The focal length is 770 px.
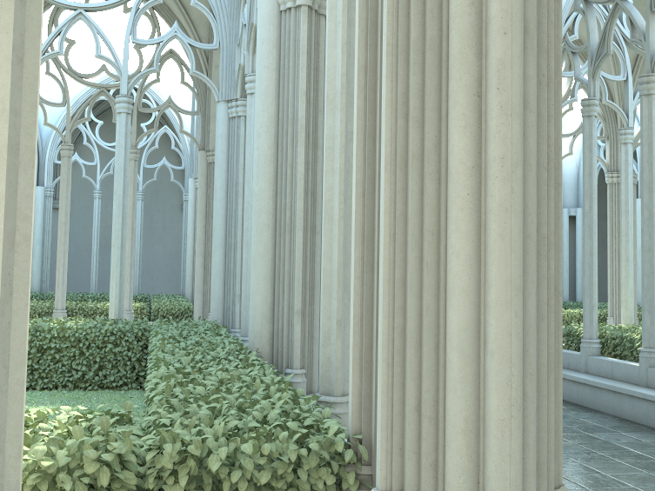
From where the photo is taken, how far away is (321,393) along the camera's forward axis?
195 inches

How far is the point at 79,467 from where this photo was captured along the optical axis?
2.94 m

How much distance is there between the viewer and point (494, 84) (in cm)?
261

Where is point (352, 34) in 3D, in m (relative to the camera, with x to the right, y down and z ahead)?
(0.17, -1.40, 5.07)

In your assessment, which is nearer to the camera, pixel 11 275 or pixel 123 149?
pixel 11 275

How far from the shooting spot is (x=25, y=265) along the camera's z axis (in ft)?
8.26

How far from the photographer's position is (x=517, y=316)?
2.58 meters

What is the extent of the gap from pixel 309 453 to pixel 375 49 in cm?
174

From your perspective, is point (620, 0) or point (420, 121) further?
point (620, 0)

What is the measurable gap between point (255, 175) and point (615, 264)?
13089mm

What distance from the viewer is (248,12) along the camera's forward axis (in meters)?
9.61

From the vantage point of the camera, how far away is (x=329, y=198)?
16.4 feet

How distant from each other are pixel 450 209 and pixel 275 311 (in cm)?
390

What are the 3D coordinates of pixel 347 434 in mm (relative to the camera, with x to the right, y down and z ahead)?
(82, 785, 3223)

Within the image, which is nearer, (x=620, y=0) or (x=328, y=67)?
(x=328, y=67)

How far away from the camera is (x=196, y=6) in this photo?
36.3ft

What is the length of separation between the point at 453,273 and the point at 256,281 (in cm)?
396

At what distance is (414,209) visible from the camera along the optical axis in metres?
2.74

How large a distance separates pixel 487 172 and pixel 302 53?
13.3 feet

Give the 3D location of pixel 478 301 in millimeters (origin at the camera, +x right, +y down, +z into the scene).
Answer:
(513, 188, 2639)

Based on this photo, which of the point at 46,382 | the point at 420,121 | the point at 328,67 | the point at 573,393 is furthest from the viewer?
the point at 573,393

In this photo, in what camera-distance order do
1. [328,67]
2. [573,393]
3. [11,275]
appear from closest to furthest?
[11,275] < [328,67] < [573,393]

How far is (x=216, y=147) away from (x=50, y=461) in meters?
8.57
